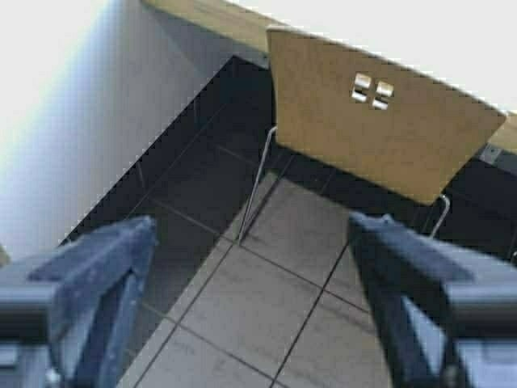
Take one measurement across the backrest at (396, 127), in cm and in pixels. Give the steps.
True span ≈ 36.0 cm
Edge pixels: (273, 76), (468, 158)
Apparent span = √((468 - 273)² + (158 - 76)²) = 212 px
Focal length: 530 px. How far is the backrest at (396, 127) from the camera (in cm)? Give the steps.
Depth = focal length · true span / apparent span = 530 · 36.0 / 212 = 90.0 cm
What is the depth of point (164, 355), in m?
1.283
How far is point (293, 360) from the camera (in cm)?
129.5
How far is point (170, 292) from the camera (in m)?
1.367
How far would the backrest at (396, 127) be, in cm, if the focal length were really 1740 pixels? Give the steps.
Depth = focal length · true span / apparent span = 1740 · 36.0 / 212 = 295.5 cm
